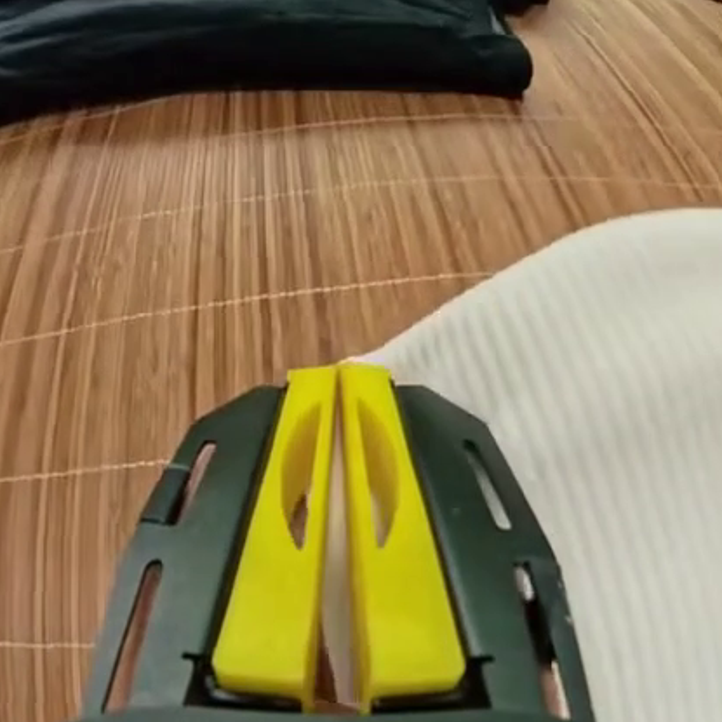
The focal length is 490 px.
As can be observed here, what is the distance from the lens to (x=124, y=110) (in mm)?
290

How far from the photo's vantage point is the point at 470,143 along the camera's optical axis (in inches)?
10.55

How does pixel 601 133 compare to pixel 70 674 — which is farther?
pixel 601 133

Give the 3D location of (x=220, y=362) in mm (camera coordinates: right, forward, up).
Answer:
(-60, 202, 0)

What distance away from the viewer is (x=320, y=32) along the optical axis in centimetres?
26.1

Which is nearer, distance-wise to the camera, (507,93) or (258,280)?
(258,280)

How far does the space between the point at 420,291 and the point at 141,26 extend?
0.835ft

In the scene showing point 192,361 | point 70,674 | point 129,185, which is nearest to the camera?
point 70,674

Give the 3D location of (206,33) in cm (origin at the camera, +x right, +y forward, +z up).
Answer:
(-9.4, 26.1, 20.7)

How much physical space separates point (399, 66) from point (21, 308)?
26.0 cm

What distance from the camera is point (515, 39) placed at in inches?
11.04

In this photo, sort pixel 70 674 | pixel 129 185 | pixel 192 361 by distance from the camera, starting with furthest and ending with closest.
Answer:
1. pixel 129 185
2. pixel 192 361
3. pixel 70 674

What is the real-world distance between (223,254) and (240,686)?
203mm

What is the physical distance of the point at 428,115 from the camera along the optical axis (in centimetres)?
27.9

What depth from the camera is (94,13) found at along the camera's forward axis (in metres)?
0.259

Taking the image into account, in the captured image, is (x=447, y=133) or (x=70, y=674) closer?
(x=70, y=674)

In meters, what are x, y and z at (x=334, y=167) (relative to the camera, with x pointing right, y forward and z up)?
(-0.013, 0.256, 0.105)

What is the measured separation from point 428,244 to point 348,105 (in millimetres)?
122

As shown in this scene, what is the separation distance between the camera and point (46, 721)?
0.430 ft

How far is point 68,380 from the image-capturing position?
0.651 ft

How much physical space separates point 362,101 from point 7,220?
23.2cm

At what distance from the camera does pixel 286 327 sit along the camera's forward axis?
20.9 cm

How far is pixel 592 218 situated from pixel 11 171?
364mm
